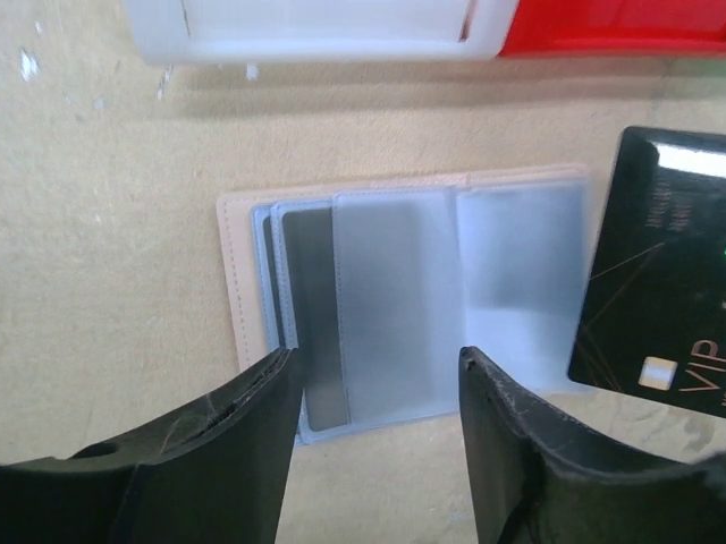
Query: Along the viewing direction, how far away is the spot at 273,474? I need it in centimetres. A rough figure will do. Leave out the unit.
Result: 12
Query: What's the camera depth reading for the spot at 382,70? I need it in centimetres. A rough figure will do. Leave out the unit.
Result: 20
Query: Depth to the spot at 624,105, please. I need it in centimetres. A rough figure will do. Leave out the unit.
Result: 22
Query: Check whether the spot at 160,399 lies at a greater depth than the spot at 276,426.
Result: yes
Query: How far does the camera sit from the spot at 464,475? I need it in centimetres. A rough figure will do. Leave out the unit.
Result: 22
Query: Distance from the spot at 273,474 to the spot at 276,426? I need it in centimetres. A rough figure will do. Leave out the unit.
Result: 1
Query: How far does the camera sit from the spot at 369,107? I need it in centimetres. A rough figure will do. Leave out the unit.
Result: 20
